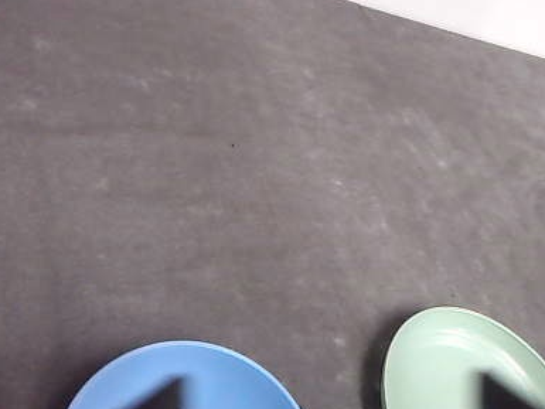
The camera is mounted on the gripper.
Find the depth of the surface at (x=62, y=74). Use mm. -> 526 mm
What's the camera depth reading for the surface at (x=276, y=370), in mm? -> 434 mm
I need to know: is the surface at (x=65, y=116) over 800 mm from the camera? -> nope
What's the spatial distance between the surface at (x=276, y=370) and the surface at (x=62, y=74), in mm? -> 285 mm
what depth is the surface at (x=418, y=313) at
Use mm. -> 499 mm
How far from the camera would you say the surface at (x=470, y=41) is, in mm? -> 954 mm
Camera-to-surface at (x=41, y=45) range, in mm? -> 535 mm
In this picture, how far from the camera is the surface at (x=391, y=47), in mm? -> 824 mm
